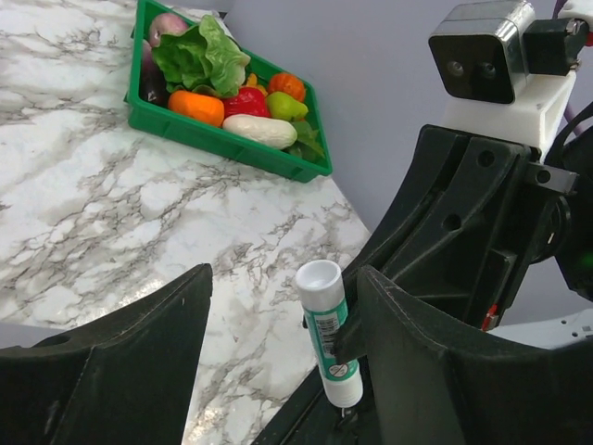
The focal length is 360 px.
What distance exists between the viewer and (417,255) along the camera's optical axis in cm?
16.8

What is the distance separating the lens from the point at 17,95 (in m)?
0.447

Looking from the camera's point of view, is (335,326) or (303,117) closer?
(335,326)

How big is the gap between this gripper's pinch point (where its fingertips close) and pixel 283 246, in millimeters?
468

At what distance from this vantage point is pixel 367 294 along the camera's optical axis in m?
0.127

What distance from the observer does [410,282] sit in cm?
17.2

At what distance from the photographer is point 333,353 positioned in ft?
0.531

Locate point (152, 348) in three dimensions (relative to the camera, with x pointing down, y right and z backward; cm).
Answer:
(3.0, -3.7, -9.0)

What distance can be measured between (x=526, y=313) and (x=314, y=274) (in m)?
0.739

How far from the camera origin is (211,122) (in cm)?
55.6

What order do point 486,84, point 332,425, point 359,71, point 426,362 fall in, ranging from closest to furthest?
point 426,362, point 486,84, point 332,425, point 359,71

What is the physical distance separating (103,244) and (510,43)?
43.8cm

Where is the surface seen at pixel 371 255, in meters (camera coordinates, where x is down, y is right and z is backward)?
(0.014, 0.036, -0.179)

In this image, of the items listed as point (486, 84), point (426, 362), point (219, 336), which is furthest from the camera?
point (219, 336)

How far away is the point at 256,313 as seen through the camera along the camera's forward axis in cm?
52.1

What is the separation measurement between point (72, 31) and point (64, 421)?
661 mm

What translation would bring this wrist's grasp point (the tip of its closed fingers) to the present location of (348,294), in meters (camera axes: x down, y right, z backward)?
(0.013, 0.030, -0.020)

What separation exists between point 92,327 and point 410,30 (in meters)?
0.735

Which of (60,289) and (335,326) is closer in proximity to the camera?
(335,326)

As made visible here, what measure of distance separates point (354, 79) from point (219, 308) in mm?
538

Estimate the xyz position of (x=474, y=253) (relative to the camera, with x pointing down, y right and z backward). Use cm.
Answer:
(1.3, 8.7, -17.8)

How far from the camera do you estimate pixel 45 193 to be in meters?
0.416

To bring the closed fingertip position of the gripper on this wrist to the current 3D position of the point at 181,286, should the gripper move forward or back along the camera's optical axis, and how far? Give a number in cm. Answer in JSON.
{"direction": "back", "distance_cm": 3.3}

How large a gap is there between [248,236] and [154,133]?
0.213m

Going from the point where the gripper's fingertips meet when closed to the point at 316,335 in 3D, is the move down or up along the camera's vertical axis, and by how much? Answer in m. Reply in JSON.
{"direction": "down", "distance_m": 0.029}

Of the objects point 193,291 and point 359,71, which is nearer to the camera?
point 193,291

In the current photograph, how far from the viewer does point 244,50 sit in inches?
27.19
